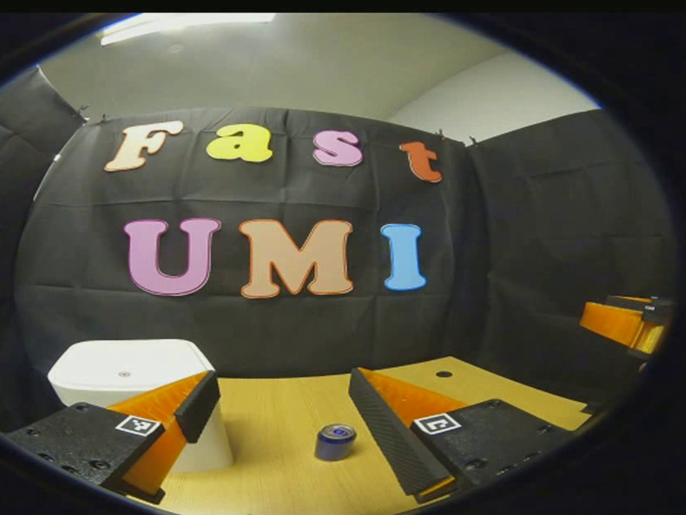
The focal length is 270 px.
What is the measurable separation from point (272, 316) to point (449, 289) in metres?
0.658

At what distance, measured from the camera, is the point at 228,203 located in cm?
72.5

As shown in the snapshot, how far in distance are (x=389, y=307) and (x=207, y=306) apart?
23.39 inches

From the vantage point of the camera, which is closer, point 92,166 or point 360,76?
point 92,166

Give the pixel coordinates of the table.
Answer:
(269, 475)

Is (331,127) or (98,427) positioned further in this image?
(331,127)

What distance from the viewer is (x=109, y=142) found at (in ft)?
1.930

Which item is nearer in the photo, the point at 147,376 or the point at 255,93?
the point at 147,376

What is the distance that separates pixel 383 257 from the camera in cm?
86.9

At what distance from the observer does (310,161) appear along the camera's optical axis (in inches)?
32.28

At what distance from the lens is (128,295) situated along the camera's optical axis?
1.922ft

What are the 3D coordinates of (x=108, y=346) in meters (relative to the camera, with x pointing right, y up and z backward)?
(-0.337, -0.151, -0.243)

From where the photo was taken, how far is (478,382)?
73.6 cm

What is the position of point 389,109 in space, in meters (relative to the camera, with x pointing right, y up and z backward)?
(0.483, 1.455, -1.918)

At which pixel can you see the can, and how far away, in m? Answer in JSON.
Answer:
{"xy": [335, 442], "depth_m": 0.342}

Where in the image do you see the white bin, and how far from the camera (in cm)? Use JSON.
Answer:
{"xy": [126, 372], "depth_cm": 18.7}

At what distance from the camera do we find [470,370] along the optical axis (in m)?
0.838

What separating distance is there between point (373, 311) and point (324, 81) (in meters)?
1.839

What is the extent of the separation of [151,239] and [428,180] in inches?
39.94

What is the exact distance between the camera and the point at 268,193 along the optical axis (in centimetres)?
76.6
